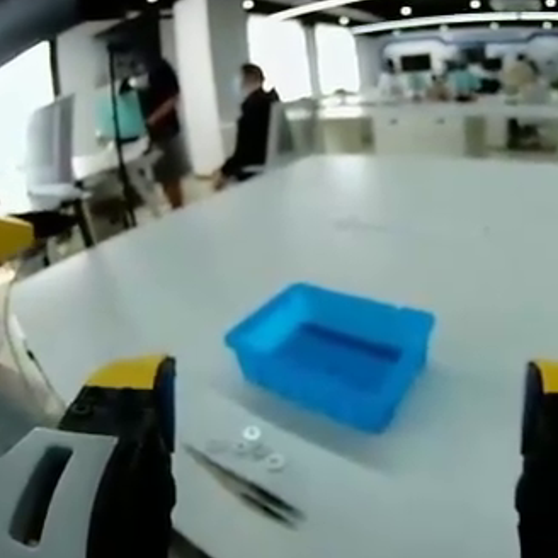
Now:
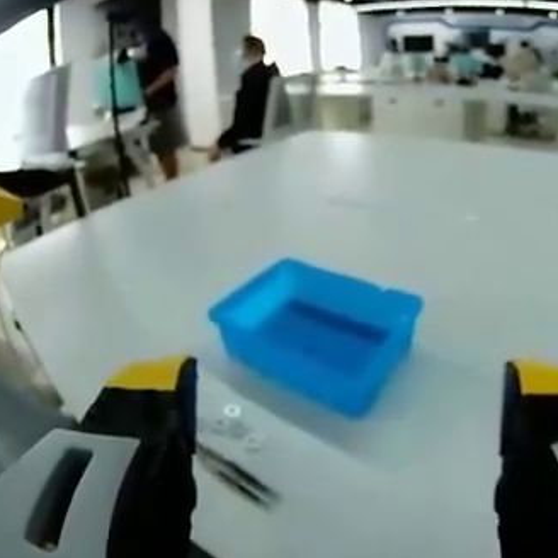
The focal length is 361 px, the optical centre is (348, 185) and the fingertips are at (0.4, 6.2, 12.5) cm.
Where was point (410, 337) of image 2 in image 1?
[425, 353]
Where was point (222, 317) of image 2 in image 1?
[237, 342]
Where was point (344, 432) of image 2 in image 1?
[365, 448]
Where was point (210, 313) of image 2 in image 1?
[226, 339]
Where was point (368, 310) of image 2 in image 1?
[382, 329]
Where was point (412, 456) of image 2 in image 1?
[432, 467]
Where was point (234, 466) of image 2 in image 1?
[257, 487]
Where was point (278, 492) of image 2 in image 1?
[301, 510]
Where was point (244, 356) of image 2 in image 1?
[262, 379]
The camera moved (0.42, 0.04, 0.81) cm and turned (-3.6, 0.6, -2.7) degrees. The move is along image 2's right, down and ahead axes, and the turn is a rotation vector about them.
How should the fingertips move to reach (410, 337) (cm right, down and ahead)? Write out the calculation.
Same point in image 1: (425, 353)
Lens distortion: too large to triangulate
Estimated depth ≈ 31.8 cm
Right of the camera ≈ 5.9 cm
Down from the camera ≈ 14.4 cm
From the fingertips = (right, down, depth) - fingertips = (5.9, 14.4, 31.8) - (0.4, 6.2, 12.5) = (5.5, 8.2, 19.3) cm
Between the fingers? no
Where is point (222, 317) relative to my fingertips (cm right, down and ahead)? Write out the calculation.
Same point in image 1: (237, 342)
Lens distortion: too large to triangulate
Estimated depth ≈ 30.1 cm
Right of the camera ≈ -11.6 cm
Down from the camera ≈ 12.0 cm
From the fingertips = (right, down, depth) - fingertips = (-11.6, 12.0, 30.1) - (0.4, 6.2, 12.5) = (-12.0, 5.8, 17.6) cm
Between the fingers? no
